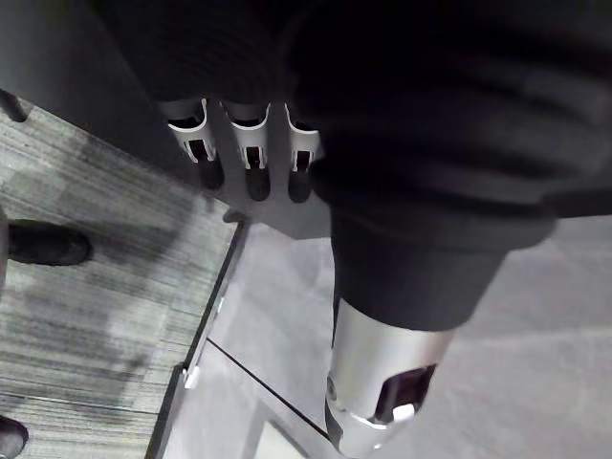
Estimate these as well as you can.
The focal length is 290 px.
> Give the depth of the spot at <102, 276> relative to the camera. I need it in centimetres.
52.9 centimetres.
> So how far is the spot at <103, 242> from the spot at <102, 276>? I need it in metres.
0.064 metres.
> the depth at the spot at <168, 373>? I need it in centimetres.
60.2 centimetres.
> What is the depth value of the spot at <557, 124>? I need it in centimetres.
3.8 centimetres.
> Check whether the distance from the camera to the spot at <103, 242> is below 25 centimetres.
No.
